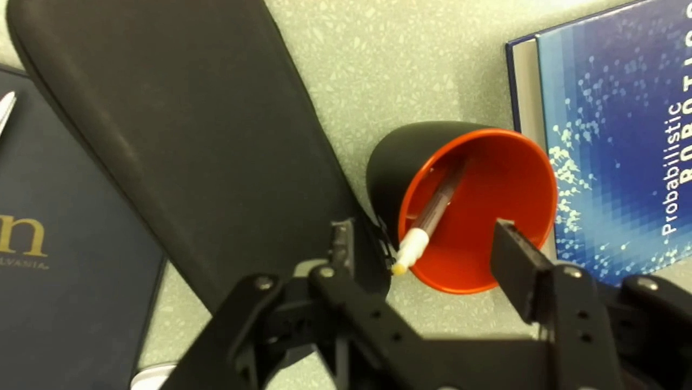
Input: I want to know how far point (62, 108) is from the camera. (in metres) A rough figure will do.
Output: 0.16 m
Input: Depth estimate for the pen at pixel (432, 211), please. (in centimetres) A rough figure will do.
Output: 20 cm
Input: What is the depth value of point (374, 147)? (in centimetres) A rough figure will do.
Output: 26 cm
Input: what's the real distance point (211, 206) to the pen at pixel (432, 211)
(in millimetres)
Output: 109 mm
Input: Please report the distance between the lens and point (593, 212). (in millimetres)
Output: 278 mm
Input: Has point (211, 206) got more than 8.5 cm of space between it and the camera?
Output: yes
